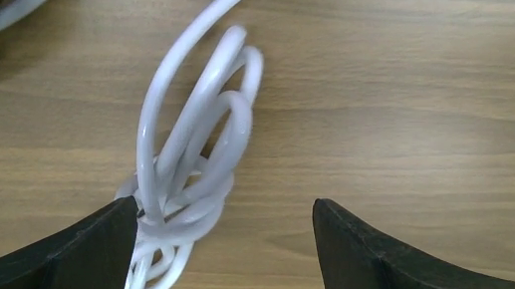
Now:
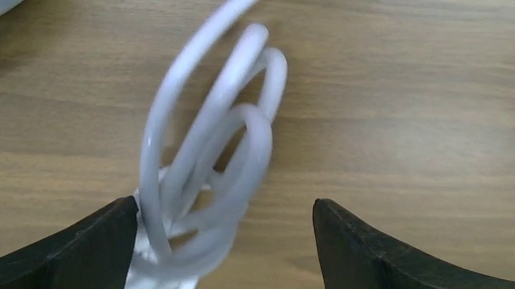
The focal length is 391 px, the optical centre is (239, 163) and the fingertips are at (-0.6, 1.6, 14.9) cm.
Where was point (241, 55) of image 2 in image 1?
[224, 52]
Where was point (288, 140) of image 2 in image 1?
[264, 128]
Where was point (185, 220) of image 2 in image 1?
[180, 196]
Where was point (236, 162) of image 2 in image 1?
[221, 144]
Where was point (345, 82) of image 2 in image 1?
[311, 77]
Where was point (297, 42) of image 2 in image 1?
[270, 43]
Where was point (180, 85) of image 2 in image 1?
[171, 78]
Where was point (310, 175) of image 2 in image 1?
[285, 160]
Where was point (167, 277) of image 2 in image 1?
[161, 256]
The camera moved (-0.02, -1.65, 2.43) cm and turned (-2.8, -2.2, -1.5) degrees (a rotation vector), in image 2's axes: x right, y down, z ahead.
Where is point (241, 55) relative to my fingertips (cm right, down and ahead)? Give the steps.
Match in image 1: (224, 52)
Lens distortion: small
Corrected for the turn = (224, 52) rotated by (2.8, 2.2, 1.5) degrees = (242, 31)
Shift in y = 31 - 55 = -24 px
Pixels from centre = 31 - 163 = -132 px
Depth = (focal length · move down - pixels from centre · move ahead) / shift = (391 · (-1.65) - (-132) · 2.43) / (-24) = (-645.15 - (-320.76)) / (-24) = -324.39 / (-24) = 13.5 cm
Right of the camera = (x - centre x) · depth / focal length = (241 - 239) · 13.5 / 391 = 0.1 cm
Down from the camera = (y - centre y) · depth / focal length = (55 - 163) · 13.5 / 391 = -3.7 cm
Offset = (right, down, depth) - fingertips = (0.1, -3.7, 13.5) - (-0.6, 1.6, 14.9) = (0.7, -5.3, -1.4) cm
Between the fingers? no
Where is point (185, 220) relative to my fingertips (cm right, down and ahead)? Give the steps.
Match in image 1: (180, 196)
Lens distortion: small
Corrected for the turn = (180, 196) rotated by (2.8, 2.2, 1.5) degrees = (195, 175)
Shift in y = 175 - 220 = -45 px
Pixels from centre = 175 - 163 = 12 px
Depth = (focal length · move down - pixels from centre · move ahead) / shift = (391 · (-1.65) - 12 · 2.43) / (-45) = (-645.15 - 29.16) / (-45) = -674.31 / (-45) = 15.0 cm
Right of the camera = (x - centre x) · depth / focal length = (185 - 239) · 15.0 / 391 = -2.1 cm
Down from the camera = (y - centre y) · depth / focal length = (220 - 163) · 15.0 / 391 = 2.2 cm
Offset = (right, down, depth) - fingertips = (-2.1, 2.2, 15.0) - (-0.6, 1.6, 14.9) = (-1.5, 0.6, 0.1) cm
Between the fingers? yes
